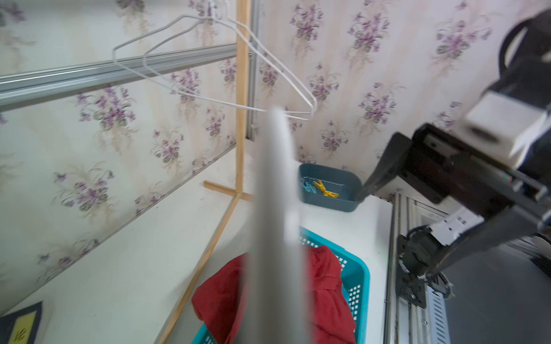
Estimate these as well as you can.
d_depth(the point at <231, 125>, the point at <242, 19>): 51 centimeters
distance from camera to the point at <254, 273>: 13 centimeters
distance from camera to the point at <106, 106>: 45 centimeters
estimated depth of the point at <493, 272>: 59 centimeters
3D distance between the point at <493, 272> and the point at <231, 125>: 104 centimeters
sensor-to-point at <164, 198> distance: 65 centimeters
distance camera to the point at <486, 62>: 53 centimeters
